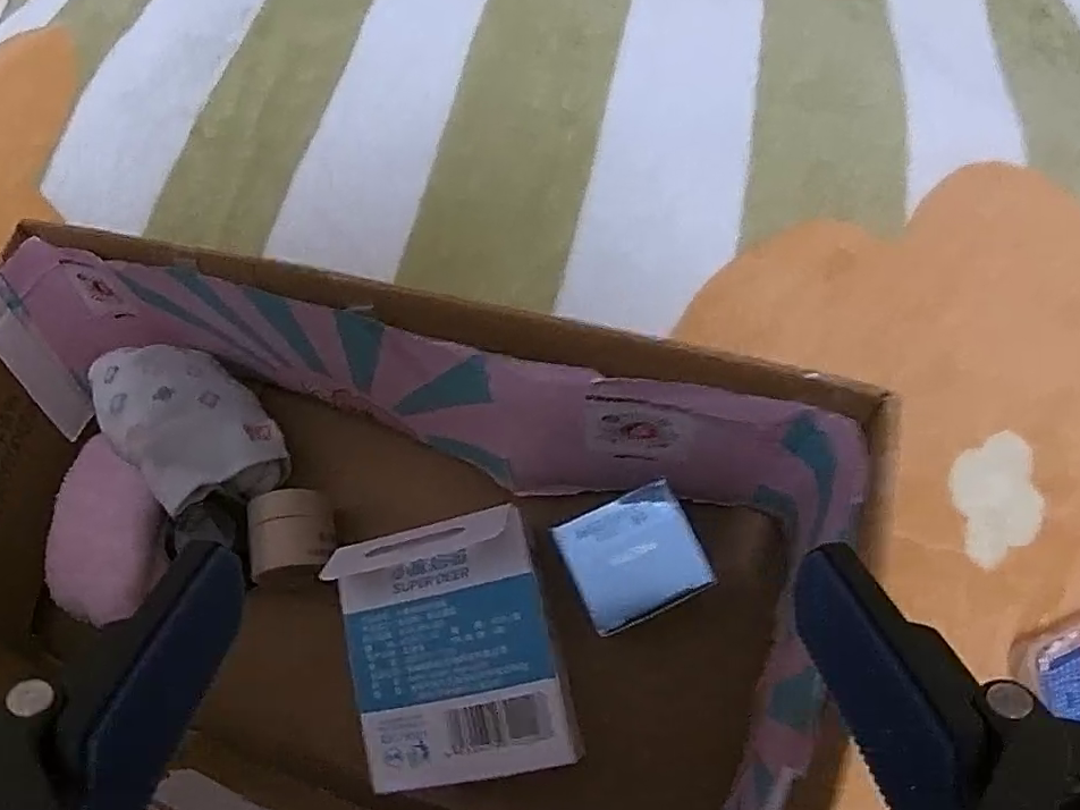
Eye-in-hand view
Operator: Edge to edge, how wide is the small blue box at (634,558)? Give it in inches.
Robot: ~1.5 in.
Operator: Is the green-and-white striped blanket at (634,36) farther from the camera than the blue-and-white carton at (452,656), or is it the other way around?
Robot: The green-and-white striped blanket.
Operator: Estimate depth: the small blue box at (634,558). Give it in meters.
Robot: ~0.197 m.
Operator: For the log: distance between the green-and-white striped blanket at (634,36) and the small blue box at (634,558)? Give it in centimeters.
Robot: ~22.4 cm.
